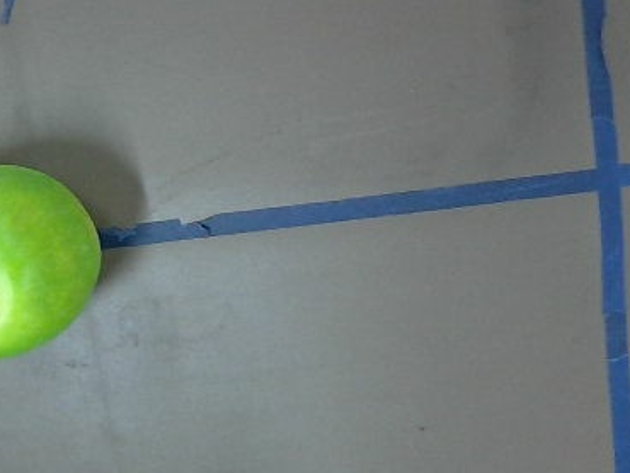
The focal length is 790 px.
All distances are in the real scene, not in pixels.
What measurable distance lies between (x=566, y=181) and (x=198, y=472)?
0.719ft

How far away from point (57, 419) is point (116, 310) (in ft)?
0.21

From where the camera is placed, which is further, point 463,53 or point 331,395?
point 331,395

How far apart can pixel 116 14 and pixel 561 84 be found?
190mm

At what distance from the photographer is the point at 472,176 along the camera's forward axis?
0.34 meters

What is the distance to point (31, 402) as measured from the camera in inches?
14.99

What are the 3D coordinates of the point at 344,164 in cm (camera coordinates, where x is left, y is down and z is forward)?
(-1.3, -3.2, 34.3)

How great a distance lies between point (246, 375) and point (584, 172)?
0.18 meters

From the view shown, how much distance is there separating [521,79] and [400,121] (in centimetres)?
5.4

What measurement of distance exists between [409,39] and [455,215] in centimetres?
7.8

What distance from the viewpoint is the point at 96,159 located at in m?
0.35

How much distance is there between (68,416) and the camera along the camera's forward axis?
0.38 metres

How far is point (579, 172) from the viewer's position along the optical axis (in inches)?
13.34

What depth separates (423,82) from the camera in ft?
1.09

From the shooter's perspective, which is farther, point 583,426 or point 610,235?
point 583,426

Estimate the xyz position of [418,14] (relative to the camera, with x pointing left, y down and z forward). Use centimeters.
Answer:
(-4.3, -9.2, 32.6)

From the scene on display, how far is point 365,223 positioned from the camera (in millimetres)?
350

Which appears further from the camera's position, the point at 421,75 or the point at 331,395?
the point at 331,395

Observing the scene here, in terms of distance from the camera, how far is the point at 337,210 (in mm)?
348

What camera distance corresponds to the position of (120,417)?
38.0 centimetres

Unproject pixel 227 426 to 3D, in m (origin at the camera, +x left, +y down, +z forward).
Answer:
(0.041, 0.090, 0.378)
